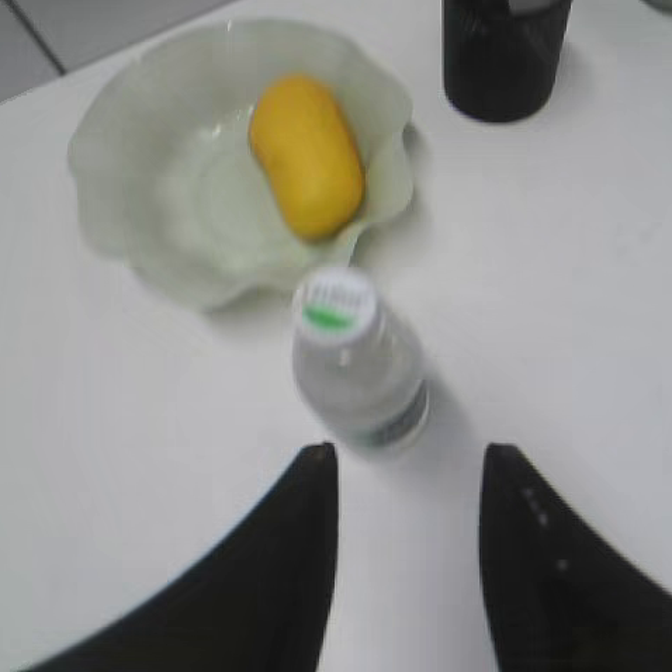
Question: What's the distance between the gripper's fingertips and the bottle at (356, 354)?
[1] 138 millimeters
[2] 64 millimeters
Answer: [1]

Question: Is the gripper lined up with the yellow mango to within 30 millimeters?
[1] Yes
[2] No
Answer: [2]

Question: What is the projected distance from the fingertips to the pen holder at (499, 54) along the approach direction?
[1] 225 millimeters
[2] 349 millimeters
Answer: [2]

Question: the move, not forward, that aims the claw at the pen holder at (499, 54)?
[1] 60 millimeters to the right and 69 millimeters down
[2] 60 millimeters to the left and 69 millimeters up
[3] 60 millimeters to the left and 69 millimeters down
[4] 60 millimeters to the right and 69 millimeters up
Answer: [4]

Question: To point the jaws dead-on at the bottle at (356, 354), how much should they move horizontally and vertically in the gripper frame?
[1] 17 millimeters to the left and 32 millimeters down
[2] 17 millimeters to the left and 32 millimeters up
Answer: [1]

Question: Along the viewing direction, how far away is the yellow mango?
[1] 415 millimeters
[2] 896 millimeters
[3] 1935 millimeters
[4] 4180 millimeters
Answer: [1]

